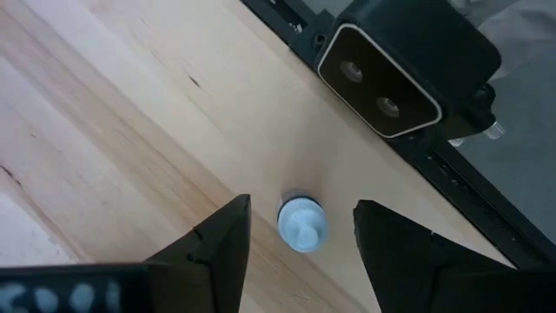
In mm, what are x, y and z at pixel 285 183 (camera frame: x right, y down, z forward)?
(2, 11, 132)

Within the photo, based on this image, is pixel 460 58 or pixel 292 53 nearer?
pixel 460 58

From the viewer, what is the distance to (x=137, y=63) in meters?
0.13

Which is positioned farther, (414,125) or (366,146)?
(366,146)

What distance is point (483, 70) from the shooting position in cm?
7.9

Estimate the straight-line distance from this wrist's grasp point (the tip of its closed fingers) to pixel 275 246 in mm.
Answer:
33

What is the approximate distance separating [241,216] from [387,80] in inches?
2.43

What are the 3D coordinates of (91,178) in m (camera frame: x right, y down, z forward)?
(-0.088, 0.009, 0.130)

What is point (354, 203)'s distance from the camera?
0.13 meters

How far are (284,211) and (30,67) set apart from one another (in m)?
0.14

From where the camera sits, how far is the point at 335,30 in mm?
88

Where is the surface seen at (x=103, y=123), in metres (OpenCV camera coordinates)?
(-0.082, -0.016, 0.130)

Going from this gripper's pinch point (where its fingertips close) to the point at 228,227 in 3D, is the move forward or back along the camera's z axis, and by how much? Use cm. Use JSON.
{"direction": "back", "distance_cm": 3.4}

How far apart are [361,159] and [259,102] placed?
0.181ft

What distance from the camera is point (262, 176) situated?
131mm

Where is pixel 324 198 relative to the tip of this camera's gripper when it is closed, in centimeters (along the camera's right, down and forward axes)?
(1.1, -0.1, 2.2)

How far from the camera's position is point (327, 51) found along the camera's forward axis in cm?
10.0

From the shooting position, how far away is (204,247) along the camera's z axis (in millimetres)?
64

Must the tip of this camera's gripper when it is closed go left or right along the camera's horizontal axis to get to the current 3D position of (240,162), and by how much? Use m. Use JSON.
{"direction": "left", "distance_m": 0.029}

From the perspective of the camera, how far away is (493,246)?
134mm

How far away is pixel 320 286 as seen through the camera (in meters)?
0.13

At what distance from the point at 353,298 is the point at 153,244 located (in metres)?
0.10

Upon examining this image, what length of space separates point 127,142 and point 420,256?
0.13m

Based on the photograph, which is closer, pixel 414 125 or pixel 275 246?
pixel 414 125

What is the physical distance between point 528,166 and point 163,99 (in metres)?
0.19
